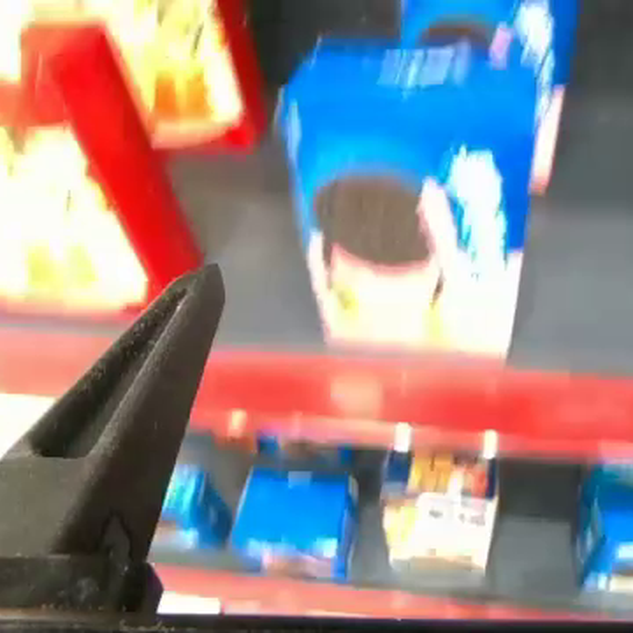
Operator: How long is the blue biscuit box at column 407, row 120, measured along its longest visible side? Roughly is fine. Don't use digits.
Robot: fourteen centimetres
Operator: Who's closer to the camera, the blue biscuit box at column 407, row 120 or the blue cookie box at column 298, row 510?
Robot: the blue biscuit box
Operator: Width of the blue biscuit box at column 407, row 120 greater than 24 centimetres?
Robot: no
